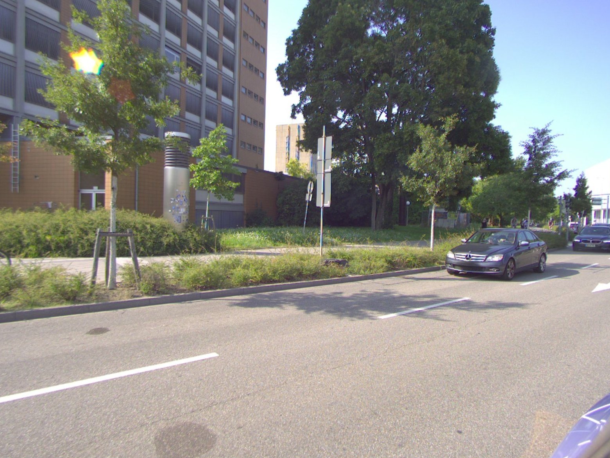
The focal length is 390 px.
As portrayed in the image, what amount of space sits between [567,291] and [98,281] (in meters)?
10.5

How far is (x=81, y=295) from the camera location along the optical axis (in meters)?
6.72

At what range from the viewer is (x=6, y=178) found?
838 inches

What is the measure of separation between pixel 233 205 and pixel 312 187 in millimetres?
13971

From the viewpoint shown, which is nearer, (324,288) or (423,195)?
(324,288)

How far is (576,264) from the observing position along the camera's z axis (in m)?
15.2

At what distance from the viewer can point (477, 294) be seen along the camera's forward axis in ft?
28.0

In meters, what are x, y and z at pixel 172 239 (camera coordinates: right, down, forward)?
(-4.59, 0.35, 13.19)

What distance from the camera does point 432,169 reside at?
1429 cm

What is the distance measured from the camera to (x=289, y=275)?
9735mm

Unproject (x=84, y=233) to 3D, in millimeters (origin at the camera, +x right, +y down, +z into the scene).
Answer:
(-7083, 136, 12097)

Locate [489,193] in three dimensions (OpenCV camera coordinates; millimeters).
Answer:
(26476, -4985, 57502)

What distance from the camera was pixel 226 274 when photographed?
8170 mm

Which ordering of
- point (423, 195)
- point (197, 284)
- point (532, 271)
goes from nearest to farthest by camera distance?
1. point (197, 284)
2. point (532, 271)
3. point (423, 195)

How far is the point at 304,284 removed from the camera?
30.6ft

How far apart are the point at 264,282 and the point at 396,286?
3155 mm

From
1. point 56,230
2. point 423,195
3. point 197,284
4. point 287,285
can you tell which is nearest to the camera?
point 197,284

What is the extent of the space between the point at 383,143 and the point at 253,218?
11.7 m

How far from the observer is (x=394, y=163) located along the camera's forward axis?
2465 centimetres

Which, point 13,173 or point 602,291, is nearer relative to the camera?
point 602,291

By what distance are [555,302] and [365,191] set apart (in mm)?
30830

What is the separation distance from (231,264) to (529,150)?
21.1 meters

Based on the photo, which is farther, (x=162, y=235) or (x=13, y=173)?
(x=13, y=173)
